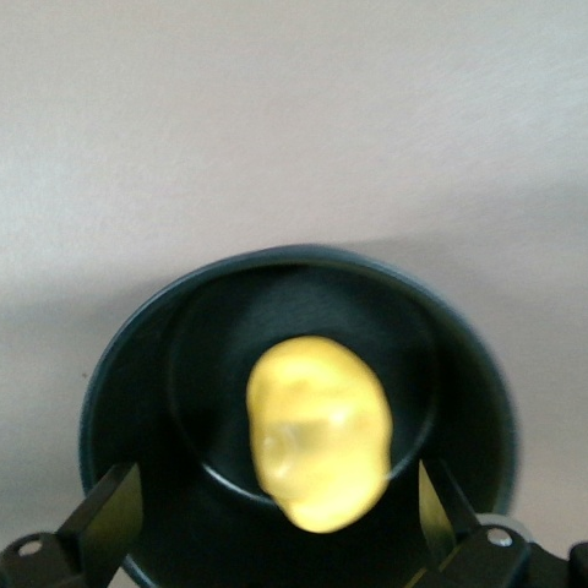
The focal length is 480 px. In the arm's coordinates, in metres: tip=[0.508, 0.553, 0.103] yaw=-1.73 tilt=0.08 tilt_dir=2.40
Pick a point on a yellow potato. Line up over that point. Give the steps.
Yellow potato: pixel (319, 429)
Going straight down, the gripper lands at: (290, 412)
Offset right in the picture: about 0.012 m
Offset up in the picture: about -0.007 m
Picture right, in the arm's axes = (cos(yaw), sin(yaw)) = (cos(-1.73), sin(-1.73)) = (-0.159, -0.987)
Picture up, in the arm's axes = (-sin(yaw), cos(yaw)) = (0.987, -0.159)
Move = offset right * picture right + offset up * picture up = 0.012 * (-0.159, -0.987) + (-0.007) * (0.987, -0.159) = (-0.009, -0.011) m
Goal = tip + move = (0.508, 0.553) + (-0.009, -0.011) = (0.499, 0.542) m
Length of the move = sqrt((-0.009)^2 + (-0.011)^2) = 0.014 m
Lined up to begin with (within 0.02 m)? 0.014 < 0.02, so yes
